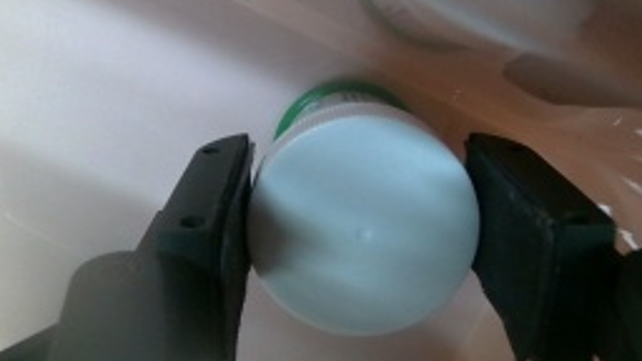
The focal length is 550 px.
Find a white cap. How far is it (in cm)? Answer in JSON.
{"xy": [364, 226], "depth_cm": 8.7}
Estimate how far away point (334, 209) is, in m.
0.086
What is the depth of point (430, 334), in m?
0.159
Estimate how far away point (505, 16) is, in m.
0.142
